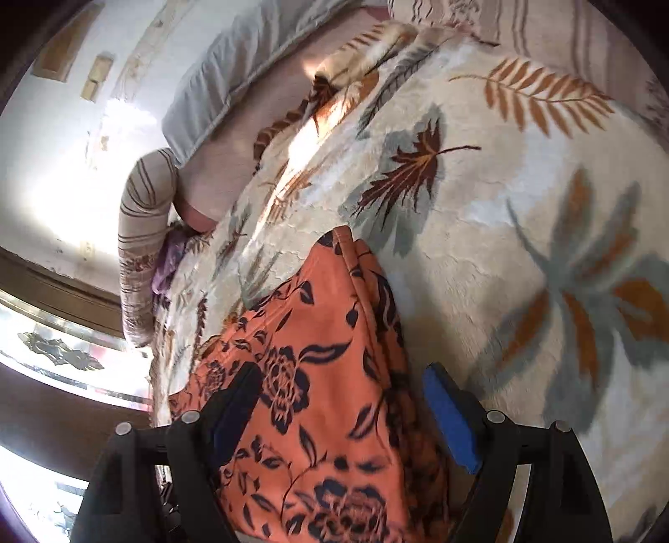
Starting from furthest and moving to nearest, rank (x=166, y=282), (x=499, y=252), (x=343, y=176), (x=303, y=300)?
1. (x=166, y=282)
2. (x=343, y=176)
3. (x=303, y=300)
4. (x=499, y=252)

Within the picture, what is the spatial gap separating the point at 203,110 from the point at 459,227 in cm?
48.1

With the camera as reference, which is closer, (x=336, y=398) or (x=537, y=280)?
(x=537, y=280)

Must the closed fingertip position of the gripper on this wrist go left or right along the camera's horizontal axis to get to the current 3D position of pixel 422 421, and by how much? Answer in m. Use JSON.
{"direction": "right", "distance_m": 0.046}

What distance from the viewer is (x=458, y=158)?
16.6 centimetres

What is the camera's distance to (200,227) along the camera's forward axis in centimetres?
61.9

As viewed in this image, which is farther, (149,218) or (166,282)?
(166,282)

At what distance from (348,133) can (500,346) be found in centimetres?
29.5

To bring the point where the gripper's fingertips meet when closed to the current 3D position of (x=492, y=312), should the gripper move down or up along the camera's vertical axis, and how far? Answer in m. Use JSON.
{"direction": "up", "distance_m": 0.026}

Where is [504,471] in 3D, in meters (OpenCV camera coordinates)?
(0.044, 0.048, 0.046)

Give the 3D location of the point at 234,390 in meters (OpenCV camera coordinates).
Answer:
(-0.039, 0.036, 0.085)

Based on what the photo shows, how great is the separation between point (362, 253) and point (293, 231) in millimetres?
144

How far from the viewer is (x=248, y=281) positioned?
0.351 m

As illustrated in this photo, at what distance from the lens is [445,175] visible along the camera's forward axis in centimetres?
17.3

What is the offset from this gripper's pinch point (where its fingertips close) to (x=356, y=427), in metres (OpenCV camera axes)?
(0.008, 0.040, 0.003)

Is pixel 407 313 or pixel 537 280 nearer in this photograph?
pixel 537 280

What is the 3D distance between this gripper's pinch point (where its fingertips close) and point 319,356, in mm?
44

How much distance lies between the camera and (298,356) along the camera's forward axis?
186 millimetres

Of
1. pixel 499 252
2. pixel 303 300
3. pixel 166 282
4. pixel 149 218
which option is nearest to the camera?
pixel 499 252

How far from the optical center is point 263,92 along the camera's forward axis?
37.1 centimetres

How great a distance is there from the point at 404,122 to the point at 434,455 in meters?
0.280

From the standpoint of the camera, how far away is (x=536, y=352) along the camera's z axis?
10.0 cm

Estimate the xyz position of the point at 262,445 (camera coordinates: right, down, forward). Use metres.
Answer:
(-0.068, 0.134, 0.190)

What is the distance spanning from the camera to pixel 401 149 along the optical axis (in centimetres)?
21.2

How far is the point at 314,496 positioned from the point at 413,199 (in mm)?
234

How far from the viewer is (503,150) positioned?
139 mm

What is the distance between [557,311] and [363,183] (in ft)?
0.670
